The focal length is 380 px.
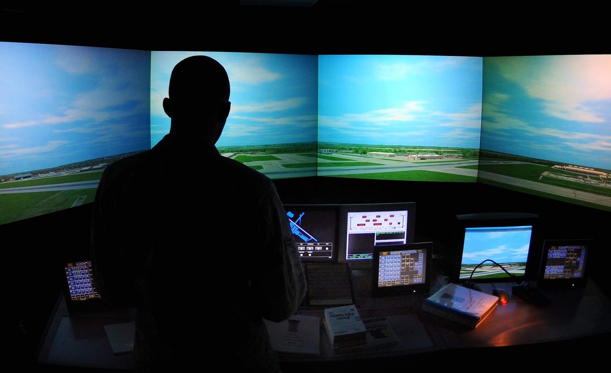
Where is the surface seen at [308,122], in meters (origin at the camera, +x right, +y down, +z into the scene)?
(0.04, -0.83, 4.94)

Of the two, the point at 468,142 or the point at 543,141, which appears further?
the point at 468,142

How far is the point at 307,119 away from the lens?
194 inches

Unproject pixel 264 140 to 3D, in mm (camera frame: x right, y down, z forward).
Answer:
(-515, -576, 4770)

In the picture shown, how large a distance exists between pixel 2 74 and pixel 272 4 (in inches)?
105

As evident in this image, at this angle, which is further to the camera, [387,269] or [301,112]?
[301,112]

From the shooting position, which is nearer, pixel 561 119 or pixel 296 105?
pixel 561 119

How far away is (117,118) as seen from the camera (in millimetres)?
3787

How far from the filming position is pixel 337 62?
15.8 ft

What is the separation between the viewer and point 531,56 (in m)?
4.22

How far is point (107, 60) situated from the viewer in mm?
3643

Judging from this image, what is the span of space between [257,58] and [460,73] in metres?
2.53

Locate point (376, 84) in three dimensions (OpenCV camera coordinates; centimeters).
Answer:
(90, -129, 484)

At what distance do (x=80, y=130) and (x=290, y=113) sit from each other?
7.70 ft

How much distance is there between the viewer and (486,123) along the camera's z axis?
477cm

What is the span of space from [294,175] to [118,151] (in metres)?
2.10

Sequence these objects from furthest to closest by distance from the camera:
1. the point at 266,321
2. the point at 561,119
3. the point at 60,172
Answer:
the point at 561,119 > the point at 60,172 > the point at 266,321

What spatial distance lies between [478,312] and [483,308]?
58mm

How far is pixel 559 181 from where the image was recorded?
3.98m

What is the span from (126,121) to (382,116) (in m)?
3.01

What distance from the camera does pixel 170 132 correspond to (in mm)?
1046

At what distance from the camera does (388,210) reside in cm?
227

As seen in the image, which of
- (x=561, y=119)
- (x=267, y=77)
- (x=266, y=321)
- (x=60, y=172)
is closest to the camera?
(x=266, y=321)
